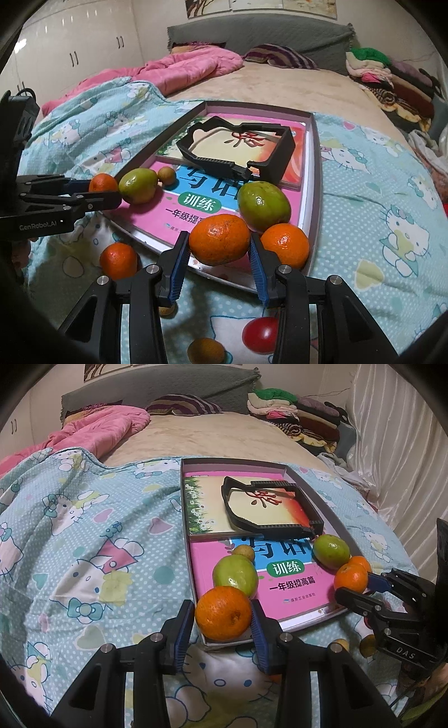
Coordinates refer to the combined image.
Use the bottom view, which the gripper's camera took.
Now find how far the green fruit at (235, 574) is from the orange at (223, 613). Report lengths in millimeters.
Roughly 42 mm.
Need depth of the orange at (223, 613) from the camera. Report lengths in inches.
Roughly 4.0 in.
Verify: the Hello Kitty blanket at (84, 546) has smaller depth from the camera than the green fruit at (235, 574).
Nope.
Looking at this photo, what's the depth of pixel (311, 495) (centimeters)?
Roughly 27.1 cm.
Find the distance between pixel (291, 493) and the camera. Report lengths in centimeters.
Roughly 27.8 cm.
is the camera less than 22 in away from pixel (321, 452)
Nope.
